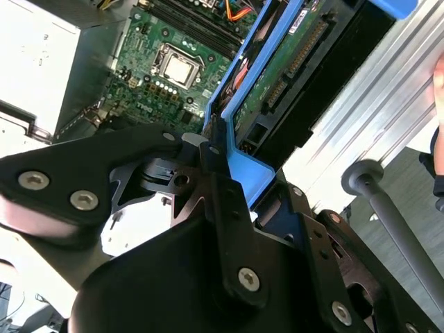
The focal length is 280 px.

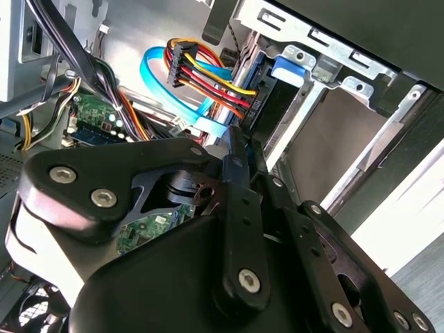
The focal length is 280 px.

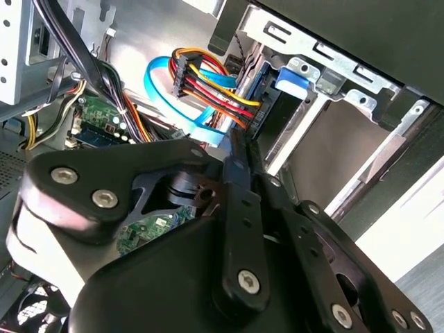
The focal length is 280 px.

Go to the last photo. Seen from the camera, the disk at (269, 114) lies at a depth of 15.7 cm.
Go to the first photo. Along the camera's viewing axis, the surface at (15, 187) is 6.1 cm out.
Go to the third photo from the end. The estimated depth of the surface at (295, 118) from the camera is 12.9 cm.
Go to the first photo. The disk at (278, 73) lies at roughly 12.6 cm from the camera.
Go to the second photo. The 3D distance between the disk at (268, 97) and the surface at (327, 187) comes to 10.0 cm.
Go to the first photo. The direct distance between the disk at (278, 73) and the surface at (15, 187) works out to 10.8 cm.
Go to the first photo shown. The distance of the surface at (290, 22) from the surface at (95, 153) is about 10.9 cm.
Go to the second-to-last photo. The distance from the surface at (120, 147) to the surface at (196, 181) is 3.3 cm.
